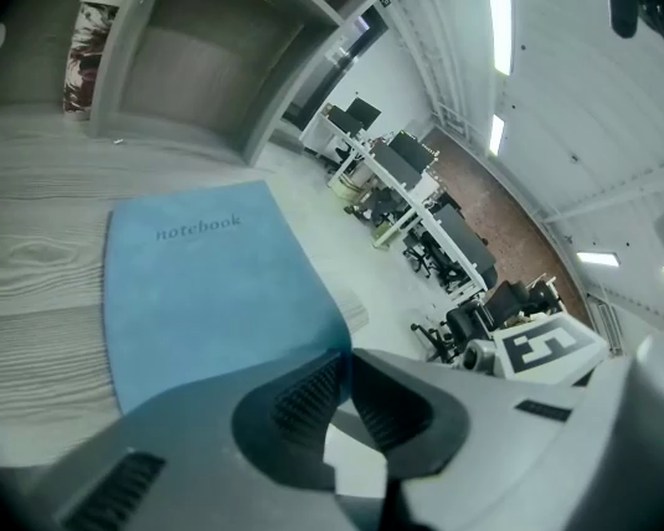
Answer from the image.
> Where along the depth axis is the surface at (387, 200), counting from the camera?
Approx. 2.54 metres.
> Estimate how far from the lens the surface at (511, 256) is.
Approx. 3.00 metres.
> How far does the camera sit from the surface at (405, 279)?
Approx. 2.36 metres.
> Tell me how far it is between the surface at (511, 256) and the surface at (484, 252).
Approx. 2.69 metres.
